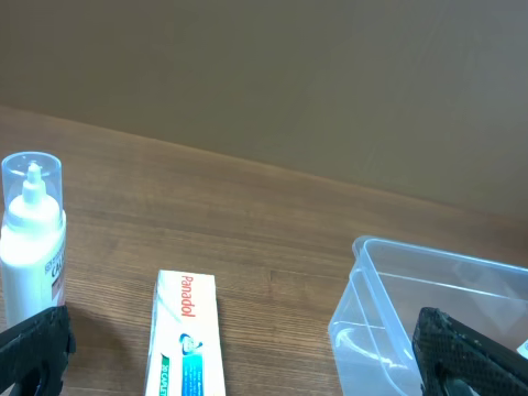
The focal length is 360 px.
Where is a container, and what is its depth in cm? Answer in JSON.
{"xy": [497, 296], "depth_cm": 32.8}
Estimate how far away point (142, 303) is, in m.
0.309
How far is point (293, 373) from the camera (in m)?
0.286
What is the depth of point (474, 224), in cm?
63.9
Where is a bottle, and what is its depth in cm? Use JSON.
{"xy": [32, 234], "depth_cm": 19.8}
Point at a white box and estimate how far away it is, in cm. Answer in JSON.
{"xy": [184, 366], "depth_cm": 23.7}
